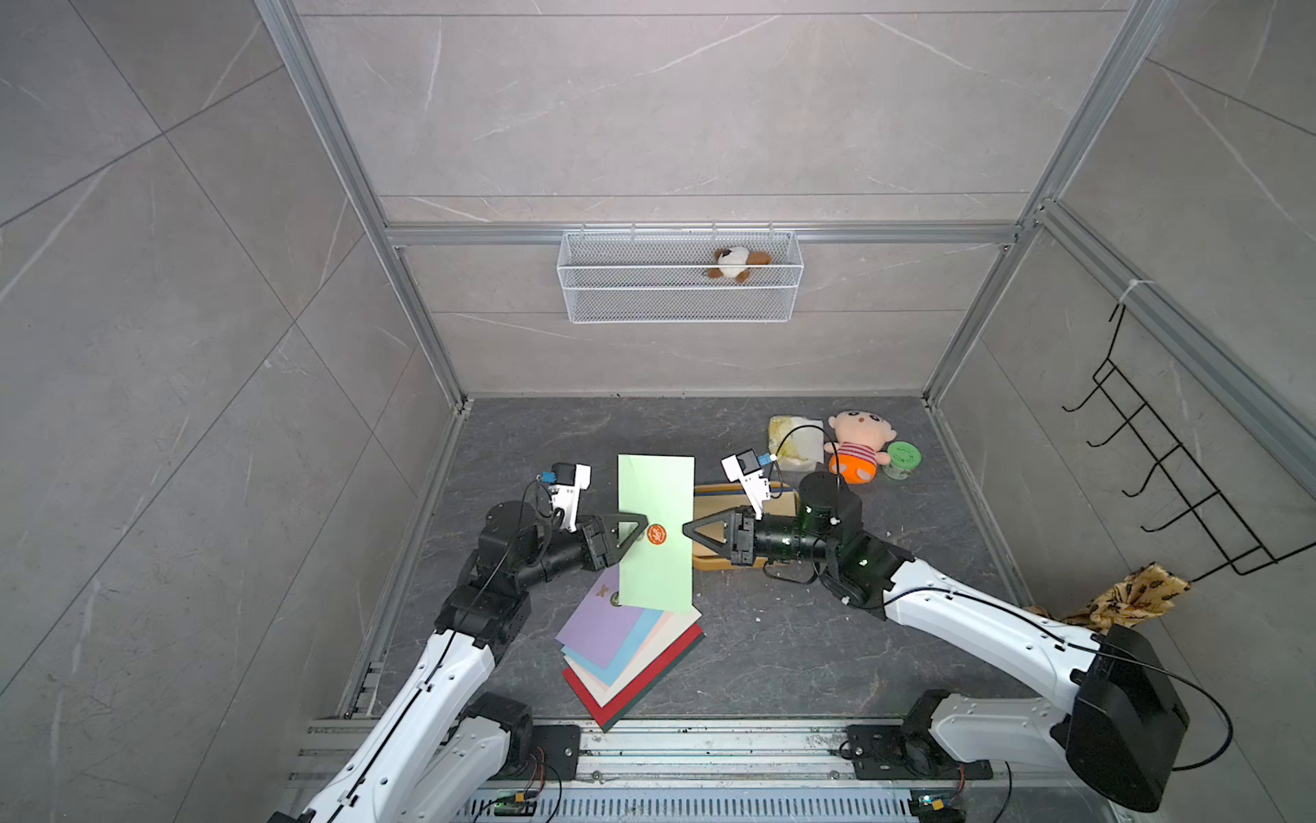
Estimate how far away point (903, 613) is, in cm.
54.7
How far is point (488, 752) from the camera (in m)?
0.600
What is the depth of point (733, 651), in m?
0.845
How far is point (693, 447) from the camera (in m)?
1.137
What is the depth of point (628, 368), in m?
1.192
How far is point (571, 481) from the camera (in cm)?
66.8
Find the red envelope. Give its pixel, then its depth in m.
(607, 715), 0.779 m
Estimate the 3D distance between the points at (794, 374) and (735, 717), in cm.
77.3
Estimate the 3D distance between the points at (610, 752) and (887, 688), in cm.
45.3
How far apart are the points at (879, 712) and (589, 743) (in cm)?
45.6
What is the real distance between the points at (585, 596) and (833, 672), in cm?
44.3
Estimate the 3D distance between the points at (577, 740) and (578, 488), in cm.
40.3
